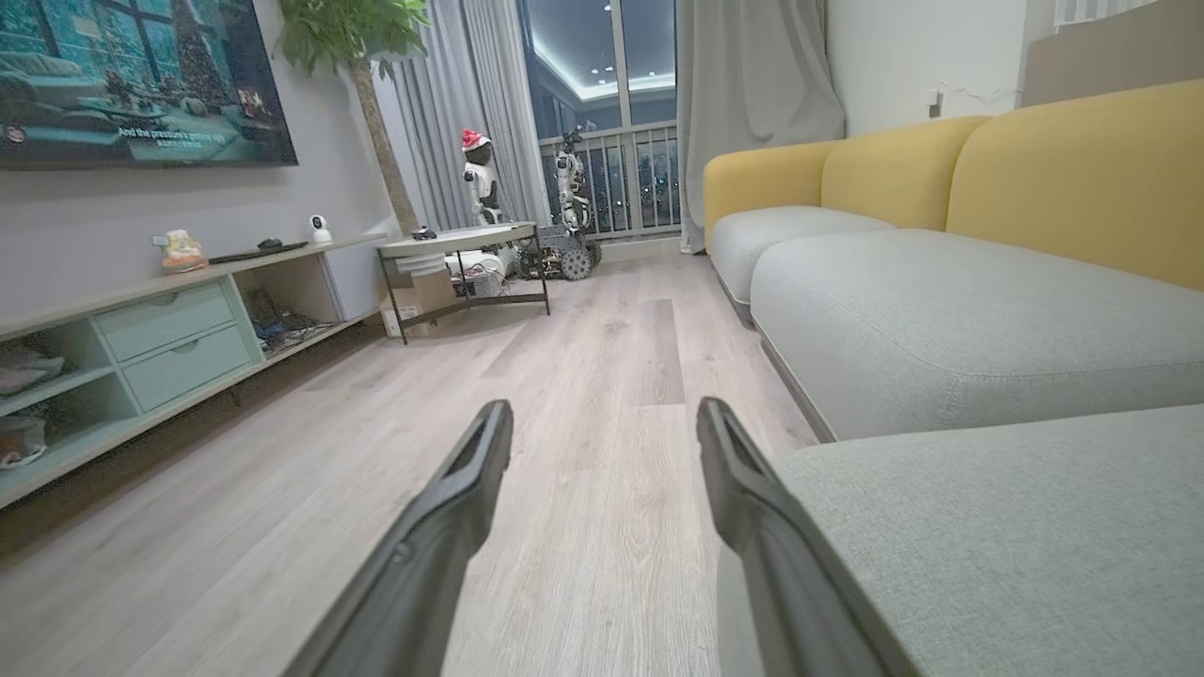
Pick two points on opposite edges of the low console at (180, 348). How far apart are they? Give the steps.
Physical size ≈ 38.2 cm
Edges: (146, 282), (206, 397)
Size in pixels = √((206 - 146)² + (397 - 282)²) = 130 px
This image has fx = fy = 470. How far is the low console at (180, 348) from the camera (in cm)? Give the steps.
Depth = focal length × physical size / size in pixels = 470 × 38.2 / 130 = 138.1 cm
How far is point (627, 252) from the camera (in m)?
3.673
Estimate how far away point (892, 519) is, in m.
0.334
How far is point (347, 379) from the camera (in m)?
1.889
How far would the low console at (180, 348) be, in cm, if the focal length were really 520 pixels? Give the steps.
Depth = focal length × physical size / size in pixels = 520 × 38.2 / 130 = 152.8 cm
